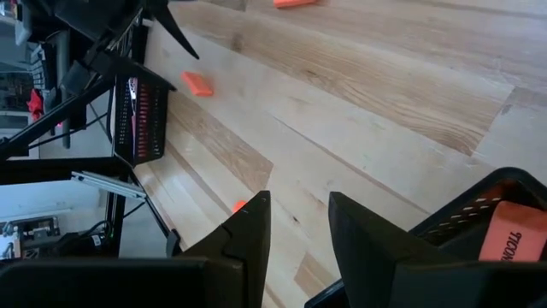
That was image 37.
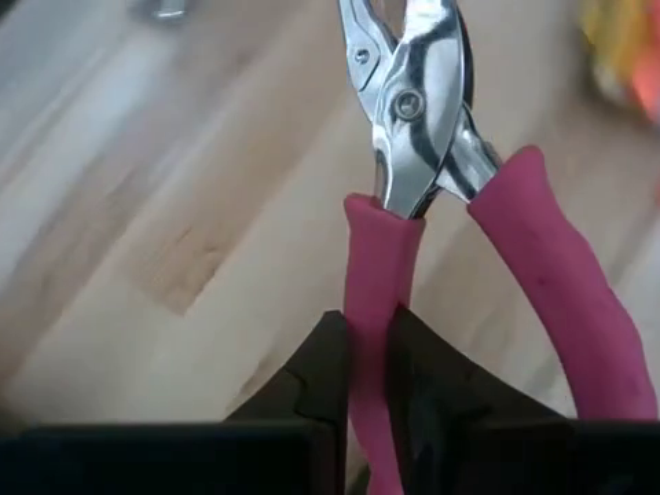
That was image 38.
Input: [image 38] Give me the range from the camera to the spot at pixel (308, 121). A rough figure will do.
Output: 219 millimeters
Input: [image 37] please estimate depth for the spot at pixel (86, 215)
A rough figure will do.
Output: 3780 millimeters
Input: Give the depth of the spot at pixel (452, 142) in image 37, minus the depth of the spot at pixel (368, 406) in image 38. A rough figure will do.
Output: 75 millimeters
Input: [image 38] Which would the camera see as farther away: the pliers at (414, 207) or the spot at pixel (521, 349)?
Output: the spot at pixel (521, 349)
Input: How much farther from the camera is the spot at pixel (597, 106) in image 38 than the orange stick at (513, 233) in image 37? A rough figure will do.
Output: 111 millimeters
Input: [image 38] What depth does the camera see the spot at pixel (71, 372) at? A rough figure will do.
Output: 200 millimeters
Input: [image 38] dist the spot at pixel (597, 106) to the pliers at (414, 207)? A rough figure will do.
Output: 226 millimeters
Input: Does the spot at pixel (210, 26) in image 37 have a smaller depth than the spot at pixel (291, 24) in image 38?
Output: no
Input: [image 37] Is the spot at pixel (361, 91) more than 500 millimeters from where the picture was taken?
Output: no
